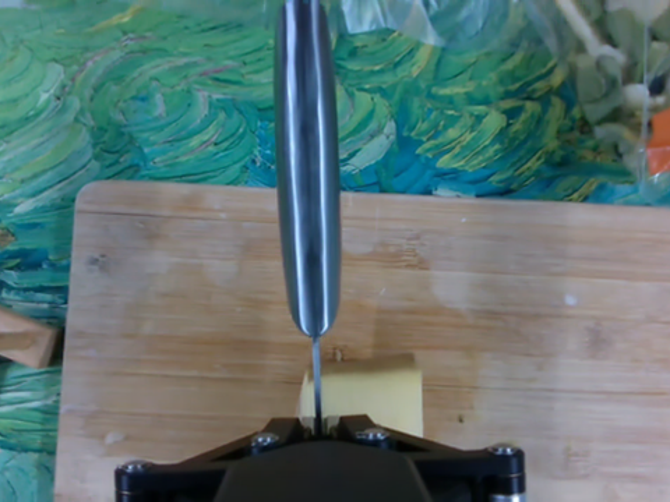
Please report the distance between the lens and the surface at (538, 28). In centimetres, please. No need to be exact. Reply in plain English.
From the lens, the surface at (538, 28) is about 34 cm away.
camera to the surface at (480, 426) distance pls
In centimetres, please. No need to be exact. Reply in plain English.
The depth at the surface at (480, 426) is 32 cm.
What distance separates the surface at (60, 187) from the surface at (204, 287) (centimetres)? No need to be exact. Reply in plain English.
The 3D distance between the surface at (60, 187) and the surface at (204, 287) comes to 10 cm.
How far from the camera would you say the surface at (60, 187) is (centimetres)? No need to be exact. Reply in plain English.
From where the picture was taken, the surface at (60, 187) is about 34 cm away.
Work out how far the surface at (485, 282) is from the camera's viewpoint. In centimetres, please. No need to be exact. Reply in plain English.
The range from the camera to the surface at (485, 282) is 32 cm.
